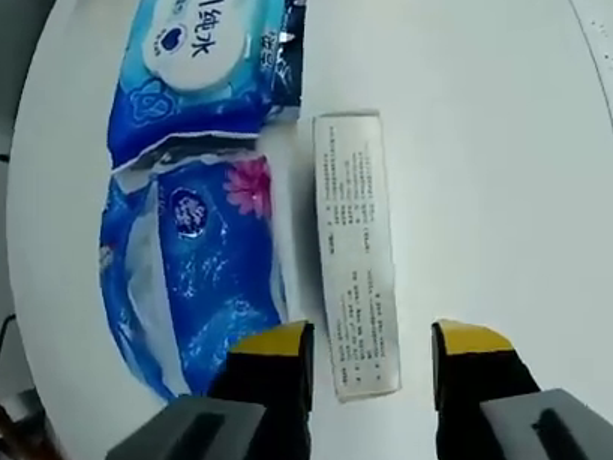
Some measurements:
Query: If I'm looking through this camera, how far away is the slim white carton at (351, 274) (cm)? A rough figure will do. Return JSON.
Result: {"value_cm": 12}
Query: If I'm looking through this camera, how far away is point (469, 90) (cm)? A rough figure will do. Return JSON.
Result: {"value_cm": 17}
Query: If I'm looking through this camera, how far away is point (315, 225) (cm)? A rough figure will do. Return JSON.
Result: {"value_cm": 18}
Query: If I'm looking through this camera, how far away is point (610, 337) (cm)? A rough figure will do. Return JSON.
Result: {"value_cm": 16}
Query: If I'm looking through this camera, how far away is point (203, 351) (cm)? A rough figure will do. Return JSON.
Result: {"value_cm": 13}
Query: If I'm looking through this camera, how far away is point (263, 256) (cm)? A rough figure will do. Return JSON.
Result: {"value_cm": 15}
